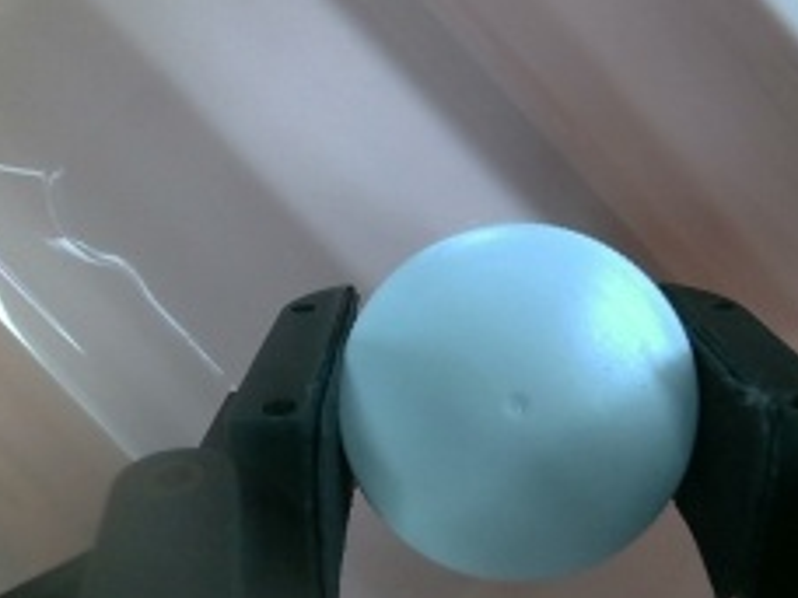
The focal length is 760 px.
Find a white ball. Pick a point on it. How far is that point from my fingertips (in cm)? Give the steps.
Where the fingertips would meet: at (496, 344), depth ~ 11.2 cm
White ball: at (516, 372), depth ~ 8.2 cm
Ahead = object depth - fingertip depth = 8.2 - 11.2 = -3.0 cm
Right of the fingertips ~ 0.0 cm
Down from the fingertips ~ 0.1 cm
Distance = sqrt(ahead**2 + right**2 + down**2) = sqrt((-3.0)**2 + 0.0**2 + 0.1**2) = 3.0 cm
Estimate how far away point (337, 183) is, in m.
0.20
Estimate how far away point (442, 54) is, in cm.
19.6
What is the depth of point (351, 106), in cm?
19.9
